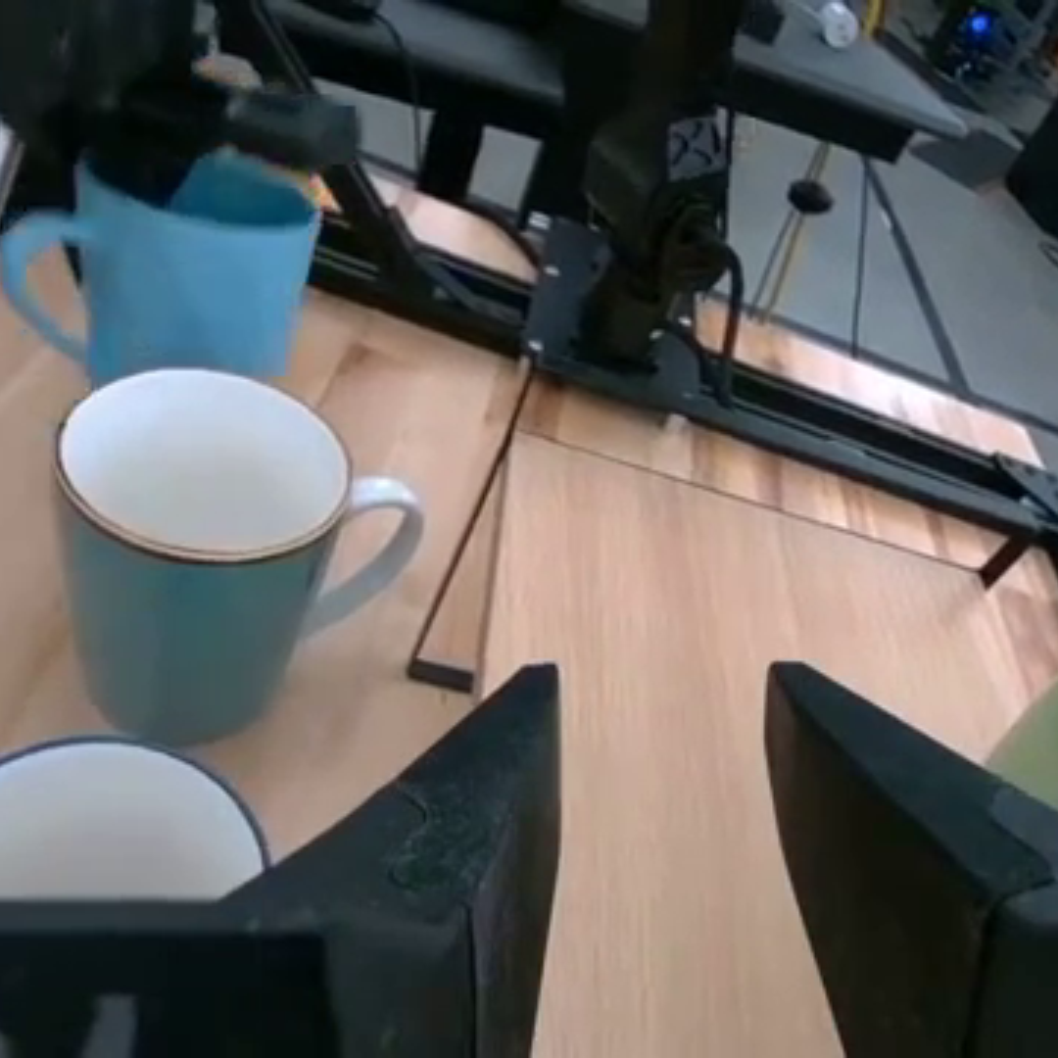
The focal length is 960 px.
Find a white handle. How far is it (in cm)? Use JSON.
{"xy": [377, 495], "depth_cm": 35.9}
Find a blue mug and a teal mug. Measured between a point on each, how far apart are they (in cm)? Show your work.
Blue mug: pixel (195, 265), depth: about 35.5 cm
Teal mug: pixel (210, 486), depth: about 31.1 cm
Offset in the image plane: about 8.8 cm
Depth offset = 35.5 - 31.1 = 4.4 cm
Total distance = sqrt(offset in the image plane^2 + depth offset^2) = sqrt(8.8^2 + 4.4^2) = 9.8 cm
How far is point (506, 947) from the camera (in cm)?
7.2
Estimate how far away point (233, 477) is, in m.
0.318
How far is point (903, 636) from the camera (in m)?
0.336
